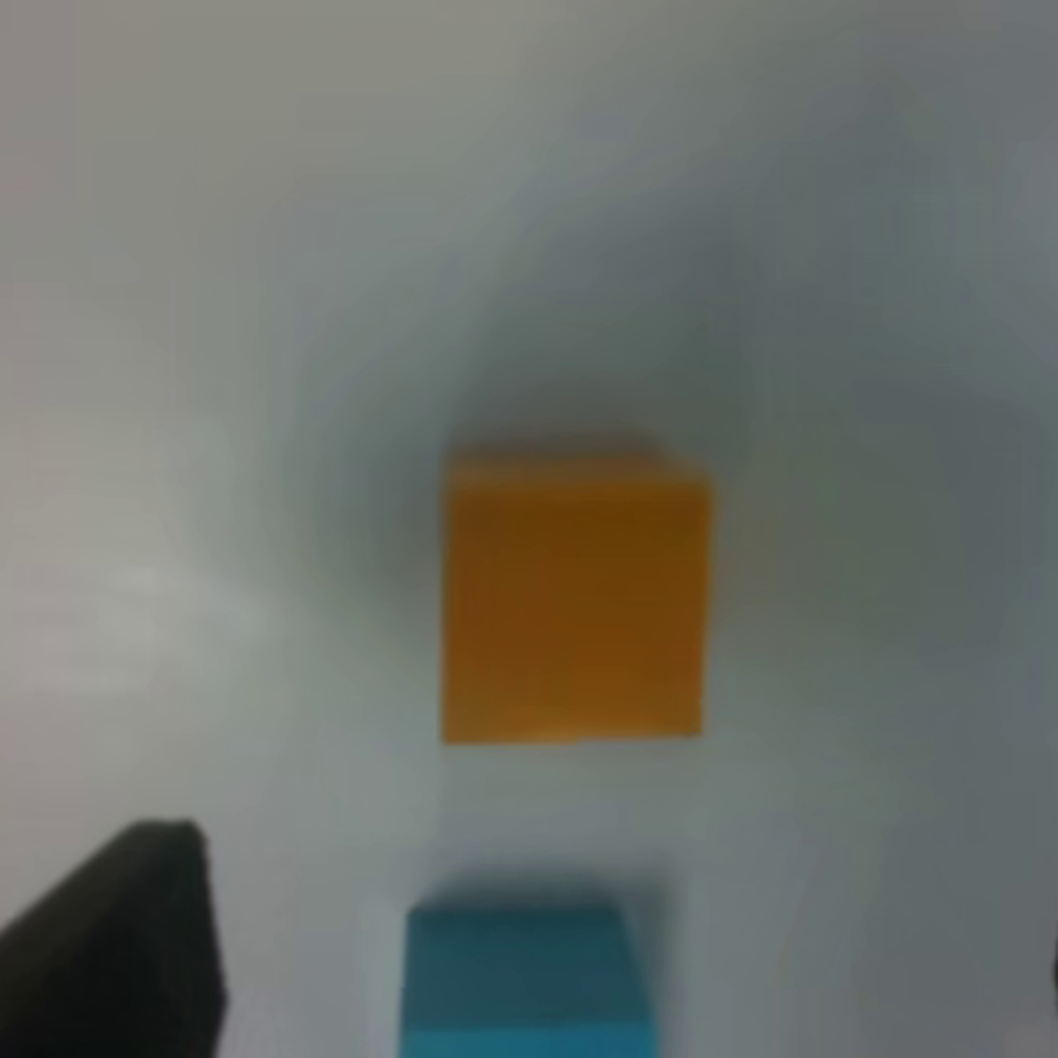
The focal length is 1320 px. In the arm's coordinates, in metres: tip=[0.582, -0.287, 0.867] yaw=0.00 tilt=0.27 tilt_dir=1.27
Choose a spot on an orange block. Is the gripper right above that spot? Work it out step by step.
Orange block: pixel (574, 556)
Going straight down, the gripper lands at: (559, 676)
Gap right in the image ≈ 0.002 m
Gap up in the image ≈ 0.018 m
Image right, in the arm's axes = (cos(yaw), sin(yaw)) = (cos(0.00), sin(0.00)) = (1.000, 0.000)
Image up, in the arm's axes = (-sin(yaw), cos(yaw)) = (0.000, 1.000)
Move = gap right × image right + gap up × image up = 0.002 × (1.000, 0.000) + 0.018 × (0.000, 1.000) = (0.002, 0.018) m
New position = tip + move = (0.582, -0.287) + (0.002, 0.018) = (0.584, -0.269) m
Distance to move = √(0.002² + 0.018²) = 0.018 m
Lined up (within 0.02 m)? 0.018 < 0.02, so yes
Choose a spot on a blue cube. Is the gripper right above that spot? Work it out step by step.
Blue cube: pixel (530, 981)
Going straight down, the gripper lands at: (559, 676)
Gap right in the image ≈ -0.004 m
Gap up in the image ≈ -0.056 m
Image right, in the arm's axes = (cos(yaw), sin(yaw)) = (cos(0.00), sin(0.00)) = (1.000, 0.000)
Image up, in the arm's axes = (-sin(yaw), cos(yaw)) = (0.000, 1.000)
Move = gap right × image right + gap up × image up = -0.004 × (1.000, 0.000) + (-0.056) × (0.000, 1.000) = (-0.004, -0.056) m
New position = tip + move = (0.582, -0.287) + (-0.004, -0.056) = (0.578, -0.343) m
Distance to move = √((-0.004)² + (-0.056)²) = 0.056 m
Lined up (within 0.02 m)? 0.056 ≥ 0.02, so no
